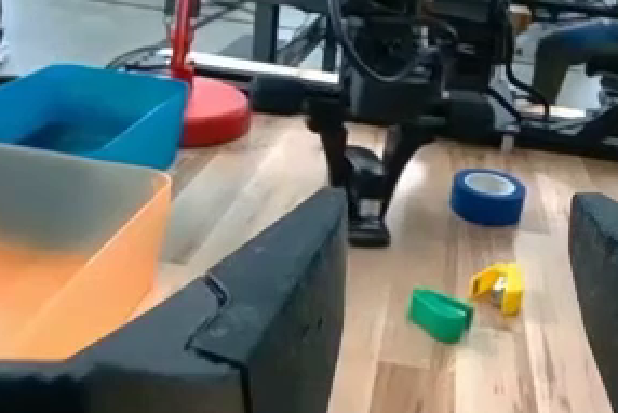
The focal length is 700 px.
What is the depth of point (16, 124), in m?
0.574
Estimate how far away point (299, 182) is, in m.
0.623
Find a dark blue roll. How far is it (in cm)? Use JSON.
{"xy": [489, 193], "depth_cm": 58.7}
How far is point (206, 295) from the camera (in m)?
0.071
